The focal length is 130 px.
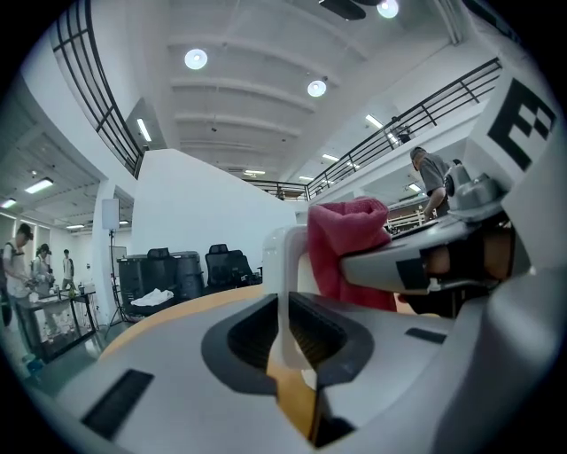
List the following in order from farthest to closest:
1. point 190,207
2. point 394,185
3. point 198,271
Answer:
point 394,185, point 190,207, point 198,271

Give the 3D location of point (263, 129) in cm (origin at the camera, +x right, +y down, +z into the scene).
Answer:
(-86.7, -458.9, 534.8)

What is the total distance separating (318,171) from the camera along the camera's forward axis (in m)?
8.455

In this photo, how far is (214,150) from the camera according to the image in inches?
233.30

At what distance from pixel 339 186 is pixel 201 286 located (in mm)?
4913

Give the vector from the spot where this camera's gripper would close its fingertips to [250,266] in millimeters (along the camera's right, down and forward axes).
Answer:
(-738, 823, 2838)

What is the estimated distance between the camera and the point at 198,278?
1910 millimetres

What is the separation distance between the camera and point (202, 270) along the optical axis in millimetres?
2331

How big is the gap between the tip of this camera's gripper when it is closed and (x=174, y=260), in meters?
2.352

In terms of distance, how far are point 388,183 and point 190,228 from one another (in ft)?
18.757

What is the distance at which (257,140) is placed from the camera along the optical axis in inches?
235.86

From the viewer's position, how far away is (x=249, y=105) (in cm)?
409.8

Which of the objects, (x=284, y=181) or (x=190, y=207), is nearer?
(x=190, y=207)

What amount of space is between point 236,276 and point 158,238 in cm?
187.8

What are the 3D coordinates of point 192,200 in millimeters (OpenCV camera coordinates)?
(-2010, -612, 2655)

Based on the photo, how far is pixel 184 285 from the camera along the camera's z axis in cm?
171.4

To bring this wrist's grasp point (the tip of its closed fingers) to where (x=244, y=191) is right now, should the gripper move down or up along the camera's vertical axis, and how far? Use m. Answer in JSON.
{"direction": "up", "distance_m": 0.973}

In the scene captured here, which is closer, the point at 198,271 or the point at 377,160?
the point at 198,271

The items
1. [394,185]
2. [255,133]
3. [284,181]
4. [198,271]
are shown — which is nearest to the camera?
[198,271]

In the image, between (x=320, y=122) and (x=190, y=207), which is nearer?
(x=190, y=207)

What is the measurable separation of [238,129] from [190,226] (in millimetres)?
5104

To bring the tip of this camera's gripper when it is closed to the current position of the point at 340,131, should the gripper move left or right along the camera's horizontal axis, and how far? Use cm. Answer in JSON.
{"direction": "right", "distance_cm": 266.5}

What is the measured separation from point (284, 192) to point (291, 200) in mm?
542

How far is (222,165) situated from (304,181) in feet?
18.388

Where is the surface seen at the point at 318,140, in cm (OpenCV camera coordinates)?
(170.3, -413.1, 555.1)

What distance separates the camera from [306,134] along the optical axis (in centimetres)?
582.1

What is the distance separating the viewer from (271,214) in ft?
11.548
